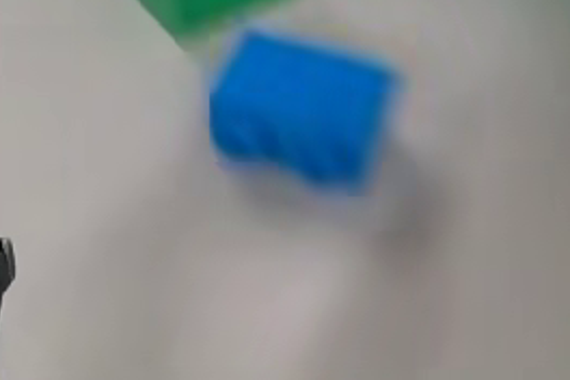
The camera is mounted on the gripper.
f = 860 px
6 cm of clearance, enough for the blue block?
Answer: Yes
